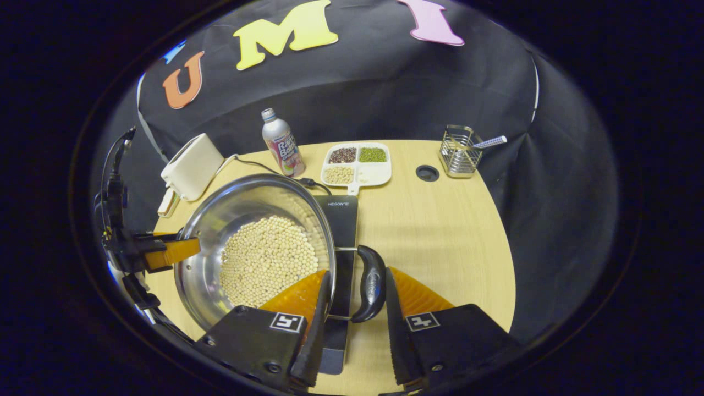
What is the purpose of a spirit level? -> A spirit level is used to check whether a surface is horizontal or vertical.
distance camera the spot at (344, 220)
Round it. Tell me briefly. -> That's 26cm.
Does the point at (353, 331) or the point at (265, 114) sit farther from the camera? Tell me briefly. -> Looks like the point at (265, 114).
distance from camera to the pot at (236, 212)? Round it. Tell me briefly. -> I'd estimate 24cm.
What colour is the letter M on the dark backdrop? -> The letter M is yellow.
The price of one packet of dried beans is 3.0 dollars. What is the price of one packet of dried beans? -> One packet of dried beans costs 3.0 dollars.
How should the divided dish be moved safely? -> It should be kept level and moved slowly so that the contents of its compartments do not spill or mix.
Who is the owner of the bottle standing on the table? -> The owner of the bottle cannot be determined from the photo.
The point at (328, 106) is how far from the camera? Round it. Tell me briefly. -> About 49cm from the camera.
